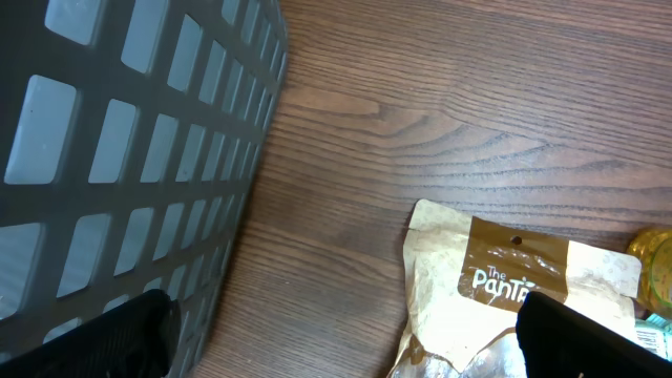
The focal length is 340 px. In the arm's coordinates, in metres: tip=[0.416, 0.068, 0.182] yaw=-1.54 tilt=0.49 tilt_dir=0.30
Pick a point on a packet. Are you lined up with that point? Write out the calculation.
Packet: at (477, 263)
Spot straight below the gripper: (367, 235)
Gap right in the image ≈ 0.079 m
Gap up in the image ≈ -0.014 m
Image right, in the arm's axes = (cos(yaw), sin(yaw)) = (cos(-1.54), sin(-1.54)) = (0.031, -1.000)
Image up, in the arm's axes = (-sin(yaw), cos(yaw)) = (1.000, 0.031)
Move = gap right × image right + gap up × image up = 0.079 × (0.031, -1.000) + (-0.014) × (1.000, 0.031) = (-0.012, -0.079) m
New position = tip + move = (0.416, 0.068) + (-0.012, -0.079) = (0.404, -0.011) m
Distance to move = √((-0.012)² + (-0.079)²) = 0.080 m
Lined up (within 0.02 m)? 0.080 ≥ 0.02, so no
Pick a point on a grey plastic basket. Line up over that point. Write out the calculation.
Grey plastic basket: at (141, 79)
Spot straight below the gripper: (367, 235)
Gap right in the image ≈ -0.077 m
Gap up in the image ≈ 0.074 m
Image right, in the arm's axes = (cos(yaw), sin(yaw)) = (cos(-1.54), sin(-1.54)) = (0.031, -1.000)
Image up, in the arm's axes = (-sin(yaw), cos(yaw)) = (1.000, 0.031)
Move = gap right × image right + gap up × image up = -0.077 × (0.031, -1.000) + 0.074 × (1.000, 0.031) = (0.072, 0.079) m
New position = tip + move = (0.416, 0.068) + (0.072, 0.079) = (0.488, 0.147) m
Distance to move = √(0.072² + 0.079²) = 0.107 m
Already lined up (within 0.02 m)? 0.107 ≥ 0.02, so no
